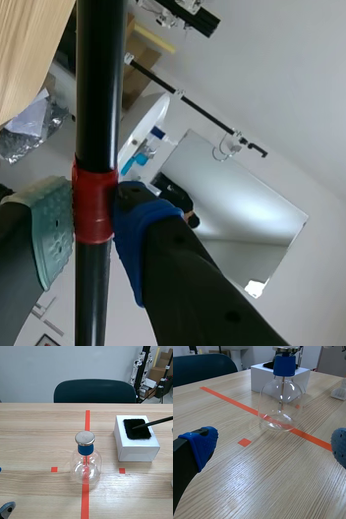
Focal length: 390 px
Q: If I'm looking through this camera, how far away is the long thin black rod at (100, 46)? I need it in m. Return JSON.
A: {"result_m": 0.10}
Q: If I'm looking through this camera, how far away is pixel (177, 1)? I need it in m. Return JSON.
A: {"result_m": 1.59}
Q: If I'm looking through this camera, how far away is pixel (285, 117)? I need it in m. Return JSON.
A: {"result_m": 2.14}
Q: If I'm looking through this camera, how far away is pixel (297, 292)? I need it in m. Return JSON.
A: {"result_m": 2.42}
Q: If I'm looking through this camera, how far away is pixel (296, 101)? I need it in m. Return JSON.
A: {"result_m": 1.98}
